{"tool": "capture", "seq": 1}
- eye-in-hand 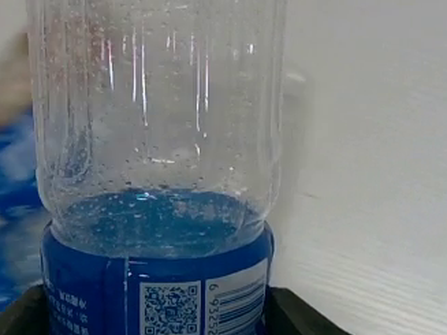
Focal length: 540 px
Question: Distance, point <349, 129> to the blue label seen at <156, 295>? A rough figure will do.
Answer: 28 centimeters.

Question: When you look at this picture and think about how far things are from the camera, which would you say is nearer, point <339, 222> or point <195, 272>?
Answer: Point <195, 272>.

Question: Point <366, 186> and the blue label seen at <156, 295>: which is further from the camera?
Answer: Point <366, 186>.

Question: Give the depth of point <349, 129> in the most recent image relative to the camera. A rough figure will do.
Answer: 36 centimeters.

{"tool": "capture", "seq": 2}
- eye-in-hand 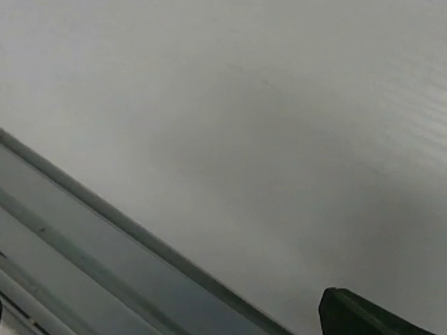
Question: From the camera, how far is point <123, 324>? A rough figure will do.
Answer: 22 centimeters.

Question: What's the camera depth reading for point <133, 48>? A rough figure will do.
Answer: 22 centimeters.

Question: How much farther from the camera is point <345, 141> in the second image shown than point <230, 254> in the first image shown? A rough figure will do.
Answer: 7 centimeters.

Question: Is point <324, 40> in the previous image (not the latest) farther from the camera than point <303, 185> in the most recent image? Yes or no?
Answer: Yes.

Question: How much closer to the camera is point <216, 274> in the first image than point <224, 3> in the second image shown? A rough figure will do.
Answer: 9 centimeters.

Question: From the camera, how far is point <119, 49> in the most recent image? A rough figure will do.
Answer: 23 centimeters.

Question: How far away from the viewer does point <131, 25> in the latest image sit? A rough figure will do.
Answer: 22 centimeters.

